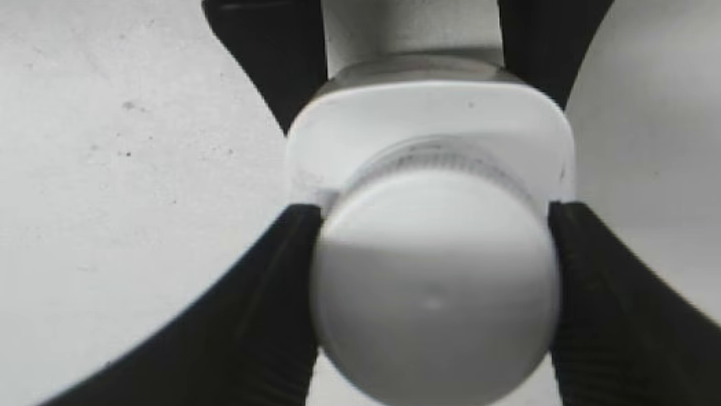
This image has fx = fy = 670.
The gap from the gripper tips to the white cap @ (434, 303) is around 1 in.
